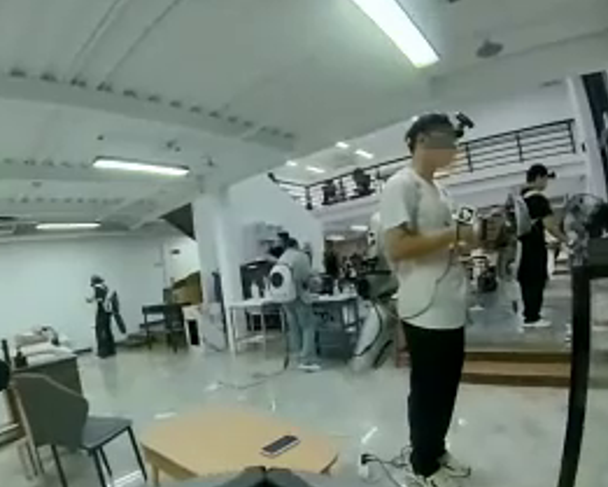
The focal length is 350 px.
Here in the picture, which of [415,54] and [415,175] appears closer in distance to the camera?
[415,175]

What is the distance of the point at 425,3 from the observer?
2.339 m

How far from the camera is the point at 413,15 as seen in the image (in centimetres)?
247.4

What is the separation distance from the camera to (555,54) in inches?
112.38

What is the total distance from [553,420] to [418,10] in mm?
2997

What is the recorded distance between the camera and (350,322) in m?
4.349

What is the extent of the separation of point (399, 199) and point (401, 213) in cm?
6.5

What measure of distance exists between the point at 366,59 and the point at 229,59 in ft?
3.978

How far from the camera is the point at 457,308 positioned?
147.2 centimetres

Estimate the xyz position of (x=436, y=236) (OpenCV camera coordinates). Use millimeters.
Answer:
(544, -36, 1426)

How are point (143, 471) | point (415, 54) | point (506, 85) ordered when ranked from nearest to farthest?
point (143, 471), point (415, 54), point (506, 85)

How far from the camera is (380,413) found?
2.447 meters

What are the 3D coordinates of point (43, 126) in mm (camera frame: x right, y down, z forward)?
(-2579, -1268, 2999)

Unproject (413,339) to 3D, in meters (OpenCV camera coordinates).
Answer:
(0.500, 0.419, 1.523)

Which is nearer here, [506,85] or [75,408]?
[75,408]

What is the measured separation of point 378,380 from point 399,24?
9.582 ft

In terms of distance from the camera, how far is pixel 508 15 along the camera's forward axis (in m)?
2.445

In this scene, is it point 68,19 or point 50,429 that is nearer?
point 50,429

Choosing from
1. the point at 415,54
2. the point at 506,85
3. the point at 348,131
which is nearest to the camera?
the point at 415,54

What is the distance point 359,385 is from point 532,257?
85.56 inches

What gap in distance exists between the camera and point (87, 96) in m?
2.622

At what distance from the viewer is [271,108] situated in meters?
3.830

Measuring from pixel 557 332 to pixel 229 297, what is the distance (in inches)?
172.78
